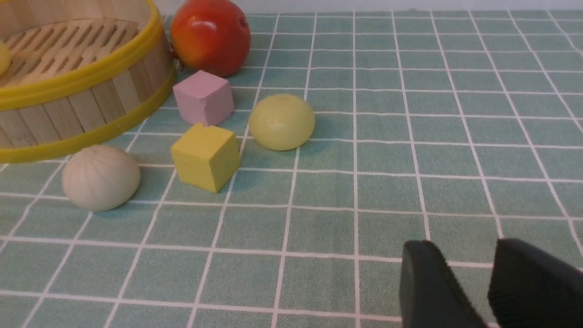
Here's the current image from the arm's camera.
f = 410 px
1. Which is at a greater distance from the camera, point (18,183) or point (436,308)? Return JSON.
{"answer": "point (18,183)"}
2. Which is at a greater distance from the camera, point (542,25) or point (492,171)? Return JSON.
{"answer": "point (542,25)"}
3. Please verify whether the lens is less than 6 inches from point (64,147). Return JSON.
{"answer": false}
